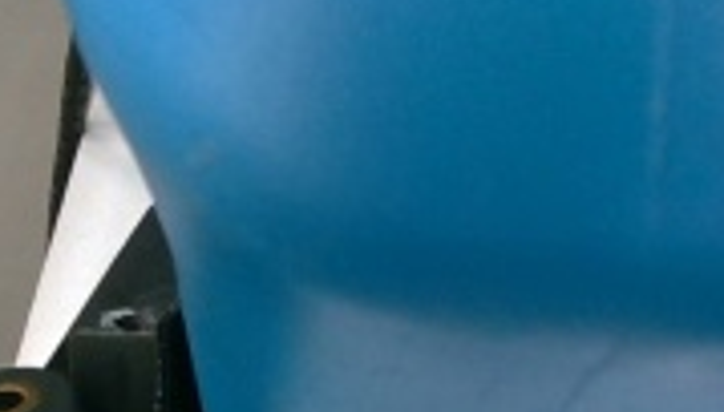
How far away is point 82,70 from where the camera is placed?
0.370 meters

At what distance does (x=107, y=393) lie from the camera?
75mm

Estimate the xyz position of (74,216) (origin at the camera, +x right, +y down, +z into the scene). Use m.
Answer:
(-0.109, 0.004, 0.334)

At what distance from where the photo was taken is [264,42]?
4.0cm

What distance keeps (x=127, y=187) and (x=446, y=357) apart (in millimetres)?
314

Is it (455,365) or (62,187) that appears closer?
(455,365)

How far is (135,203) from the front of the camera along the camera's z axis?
34.1 centimetres

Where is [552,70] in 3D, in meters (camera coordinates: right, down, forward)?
(0.008, -0.006, 0.038)

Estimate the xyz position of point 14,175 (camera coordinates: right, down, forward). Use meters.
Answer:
(-0.475, -0.042, 1.198)

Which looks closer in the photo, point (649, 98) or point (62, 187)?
point (649, 98)

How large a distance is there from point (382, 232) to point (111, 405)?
1.69 inches

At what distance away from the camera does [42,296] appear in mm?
309

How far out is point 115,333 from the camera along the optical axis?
0.076 meters

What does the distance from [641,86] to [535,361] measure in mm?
17

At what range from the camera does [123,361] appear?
75 millimetres

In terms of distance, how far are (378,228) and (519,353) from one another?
0.011 metres

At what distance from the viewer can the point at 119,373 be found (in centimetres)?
7.5

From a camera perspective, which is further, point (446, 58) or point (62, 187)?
point (62, 187)

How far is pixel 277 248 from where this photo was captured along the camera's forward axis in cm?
4.4
